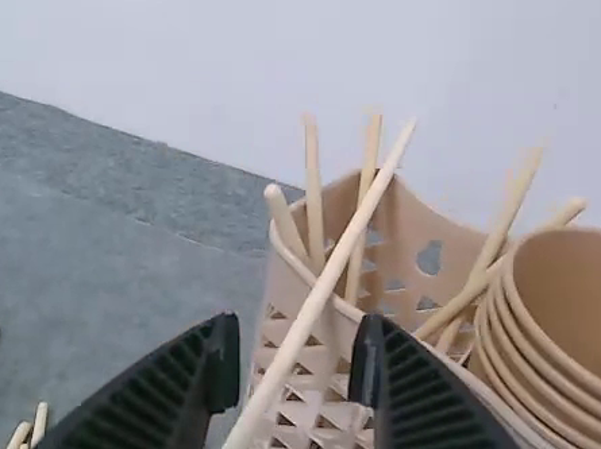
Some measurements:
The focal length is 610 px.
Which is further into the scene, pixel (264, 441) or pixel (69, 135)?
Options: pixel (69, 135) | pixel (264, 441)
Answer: pixel (69, 135)
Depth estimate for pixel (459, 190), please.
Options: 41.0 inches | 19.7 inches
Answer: 19.7 inches
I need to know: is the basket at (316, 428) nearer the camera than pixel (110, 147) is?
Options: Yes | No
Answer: Yes
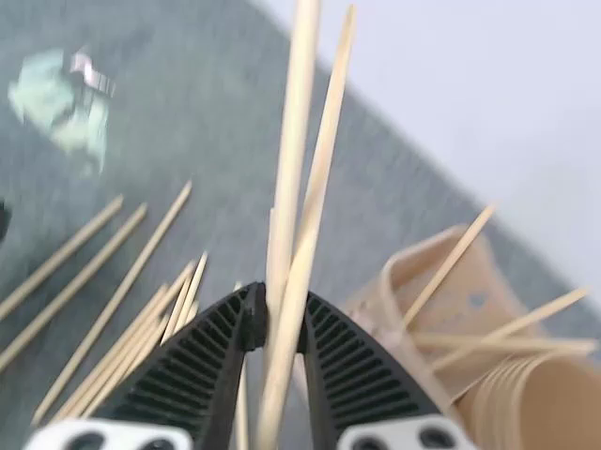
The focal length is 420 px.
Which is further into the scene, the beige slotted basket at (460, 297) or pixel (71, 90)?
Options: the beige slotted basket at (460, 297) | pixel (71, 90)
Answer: pixel (71, 90)
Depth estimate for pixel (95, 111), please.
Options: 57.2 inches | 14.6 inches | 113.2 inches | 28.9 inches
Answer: 14.6 inches
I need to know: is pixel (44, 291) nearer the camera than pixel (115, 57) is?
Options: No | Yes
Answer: Yes
